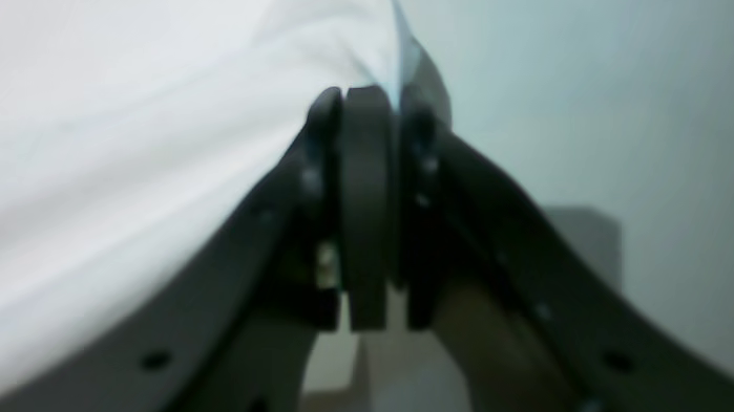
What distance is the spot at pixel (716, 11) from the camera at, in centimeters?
It's about 14.8 centimeters away.
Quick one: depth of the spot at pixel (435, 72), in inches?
Its depth is about 6.2 inches.
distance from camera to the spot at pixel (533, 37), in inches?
It's roughly 6.1 inches from the lens.
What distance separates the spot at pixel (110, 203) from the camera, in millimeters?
About 160 millimeters from the camera.
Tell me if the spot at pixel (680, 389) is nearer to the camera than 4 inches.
Yes.
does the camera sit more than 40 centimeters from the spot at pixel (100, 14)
No.
